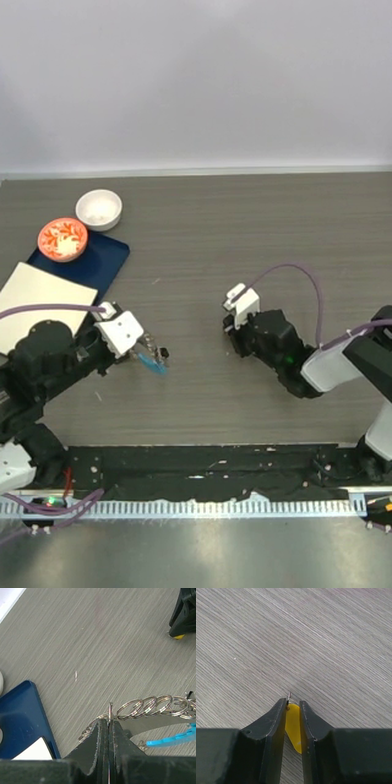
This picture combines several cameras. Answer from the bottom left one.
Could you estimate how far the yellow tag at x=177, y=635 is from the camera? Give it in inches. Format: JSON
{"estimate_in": 13.8}
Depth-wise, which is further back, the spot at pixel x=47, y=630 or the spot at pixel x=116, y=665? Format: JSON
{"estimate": "spot at pixel x=47, y=630"}
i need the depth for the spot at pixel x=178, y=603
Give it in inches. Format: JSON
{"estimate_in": 12.6}
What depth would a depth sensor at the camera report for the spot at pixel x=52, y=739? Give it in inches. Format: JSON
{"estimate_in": 15.7}
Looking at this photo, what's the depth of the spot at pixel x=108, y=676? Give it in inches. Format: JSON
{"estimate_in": 15.9}
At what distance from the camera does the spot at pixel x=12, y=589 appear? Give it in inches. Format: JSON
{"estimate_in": 24.6}
